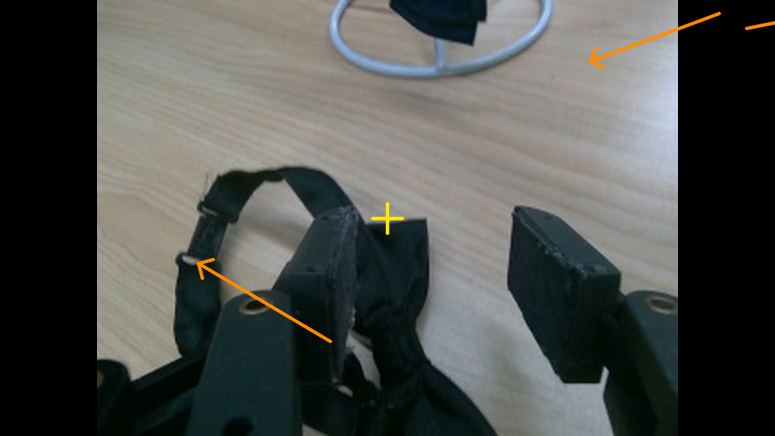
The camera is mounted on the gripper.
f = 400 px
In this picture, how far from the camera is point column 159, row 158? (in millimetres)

209 mm

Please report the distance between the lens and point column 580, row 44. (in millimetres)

208 mm

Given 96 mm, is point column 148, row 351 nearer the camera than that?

no

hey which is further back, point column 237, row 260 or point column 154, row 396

point column 237, row 260

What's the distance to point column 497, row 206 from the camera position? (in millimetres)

158 mm

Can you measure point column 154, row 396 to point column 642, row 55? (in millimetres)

241 mm

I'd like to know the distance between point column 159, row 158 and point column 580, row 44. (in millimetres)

232 mm

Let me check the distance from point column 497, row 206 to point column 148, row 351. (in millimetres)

143 mm

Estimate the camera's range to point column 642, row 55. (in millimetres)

196 mm

